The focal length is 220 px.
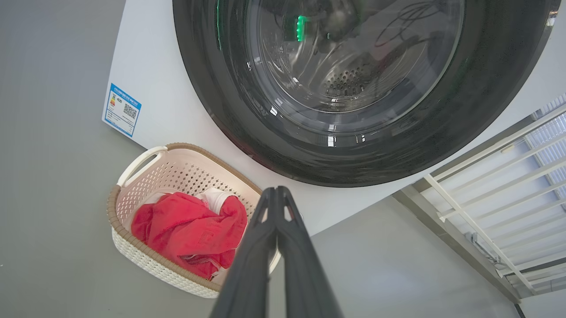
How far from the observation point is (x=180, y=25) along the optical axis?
0.931 feet

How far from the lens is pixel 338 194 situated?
46.2cm

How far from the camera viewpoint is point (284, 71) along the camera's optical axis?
0.347 metres

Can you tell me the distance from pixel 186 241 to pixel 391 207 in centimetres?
124.3

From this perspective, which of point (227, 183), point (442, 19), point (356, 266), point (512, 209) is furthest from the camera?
point (512, 209)

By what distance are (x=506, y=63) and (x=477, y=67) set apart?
0.092 ft

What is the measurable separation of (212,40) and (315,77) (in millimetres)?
162

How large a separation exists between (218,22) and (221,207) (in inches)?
11.96

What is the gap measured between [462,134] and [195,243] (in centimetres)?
41.6

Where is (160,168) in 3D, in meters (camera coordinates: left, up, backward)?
(0.229, -0.025, -0.400)

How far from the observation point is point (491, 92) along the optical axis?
262 mm

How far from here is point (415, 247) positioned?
3.699ft

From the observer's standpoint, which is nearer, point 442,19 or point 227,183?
point 442,19

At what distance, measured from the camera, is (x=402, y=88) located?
12.70 inches

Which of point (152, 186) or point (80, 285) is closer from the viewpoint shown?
point (80, 285)

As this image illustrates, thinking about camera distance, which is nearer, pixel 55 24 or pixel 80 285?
pixel 80 285

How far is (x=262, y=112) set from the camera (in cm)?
35.1

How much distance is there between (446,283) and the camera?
44.85 inches

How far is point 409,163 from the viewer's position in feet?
1.125

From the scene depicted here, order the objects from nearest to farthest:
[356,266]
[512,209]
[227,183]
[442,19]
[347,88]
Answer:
[442,19], [347,88], [227,183], [356,266], [512,209]

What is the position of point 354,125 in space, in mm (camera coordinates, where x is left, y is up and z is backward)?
(-126, 51, -373)

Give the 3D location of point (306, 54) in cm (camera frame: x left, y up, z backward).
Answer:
(-3.8, 15.6, -33.0)

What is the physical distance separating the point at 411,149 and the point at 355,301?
54.5cm
